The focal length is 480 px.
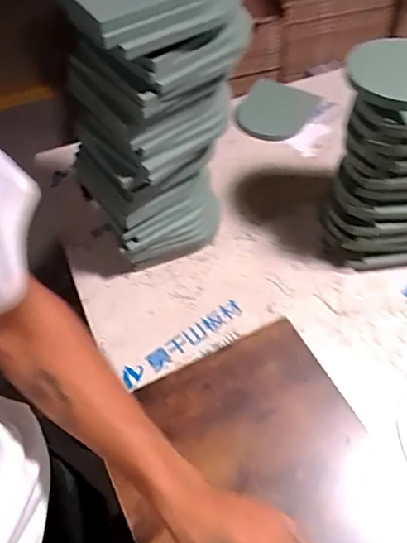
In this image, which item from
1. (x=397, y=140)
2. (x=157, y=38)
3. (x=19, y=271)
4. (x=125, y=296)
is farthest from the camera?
(x=125, y=296)

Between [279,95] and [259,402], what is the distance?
703 mm

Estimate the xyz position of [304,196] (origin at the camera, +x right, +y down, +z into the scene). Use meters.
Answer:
(0.176, -0.132, 0.839)

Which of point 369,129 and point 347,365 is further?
point 347,365

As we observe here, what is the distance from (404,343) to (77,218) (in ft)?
2.00

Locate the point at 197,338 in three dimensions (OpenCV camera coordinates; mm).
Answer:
(-9, 100, 715)

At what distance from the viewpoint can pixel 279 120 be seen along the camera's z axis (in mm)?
1099

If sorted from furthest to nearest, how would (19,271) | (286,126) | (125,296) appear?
1. (286,126)
2. (125,296)
3. (19,271)

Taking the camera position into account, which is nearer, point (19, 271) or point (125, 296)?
point (19, 271)

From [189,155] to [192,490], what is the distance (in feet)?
1.24

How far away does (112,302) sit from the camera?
0.74 m

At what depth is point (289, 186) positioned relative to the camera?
34.24 inches

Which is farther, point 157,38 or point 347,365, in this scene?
point 347,365

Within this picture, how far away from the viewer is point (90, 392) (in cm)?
43.2

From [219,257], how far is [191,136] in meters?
0.26

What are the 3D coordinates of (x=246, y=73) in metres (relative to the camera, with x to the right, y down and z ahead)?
(0.120, -0.557, 1.326)

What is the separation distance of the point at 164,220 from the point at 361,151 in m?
0.29

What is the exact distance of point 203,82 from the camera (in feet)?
1.74

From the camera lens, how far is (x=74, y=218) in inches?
35.95

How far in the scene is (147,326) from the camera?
0.72 m

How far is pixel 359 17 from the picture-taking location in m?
1.22

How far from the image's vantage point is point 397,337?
0.71 metres

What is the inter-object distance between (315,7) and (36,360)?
3.859 ft
